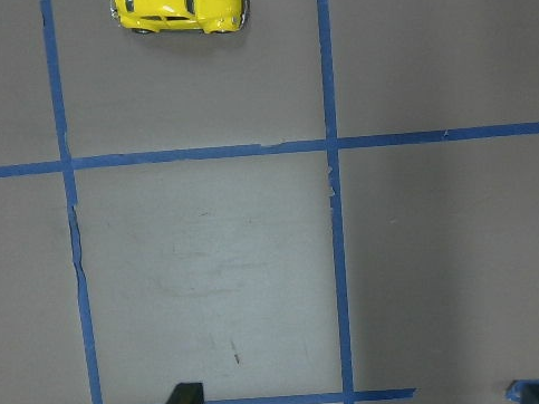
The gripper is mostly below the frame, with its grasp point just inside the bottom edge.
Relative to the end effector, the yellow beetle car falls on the left.
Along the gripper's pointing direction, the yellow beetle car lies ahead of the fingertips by 28.3 centimeters.
